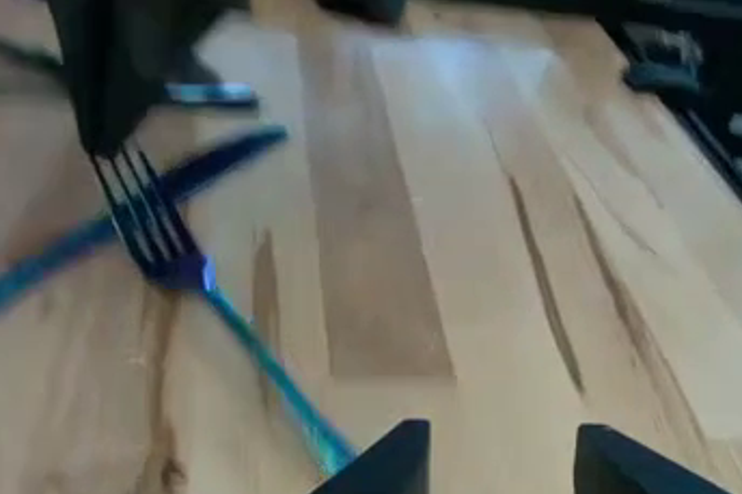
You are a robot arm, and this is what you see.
Give the horizontal offset in the image from the fingertips to the fork at [171, 259].
(A) 10.7 cm to the left
(B) 10.7 cm to the right
-> A
How far forward until the jaws are level with the fork at [171, 259]?
(A) 8.6 cm
(B) 29.2 cm
(C) 54.0 cm
(D) 15.9 cm
-> D
